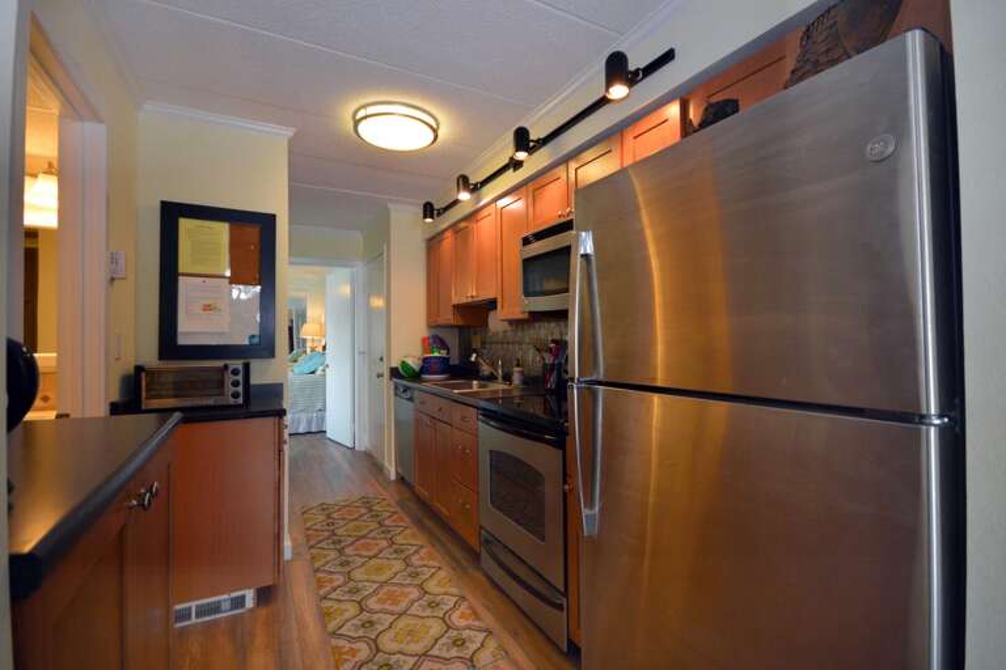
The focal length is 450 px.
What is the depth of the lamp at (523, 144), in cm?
221.5
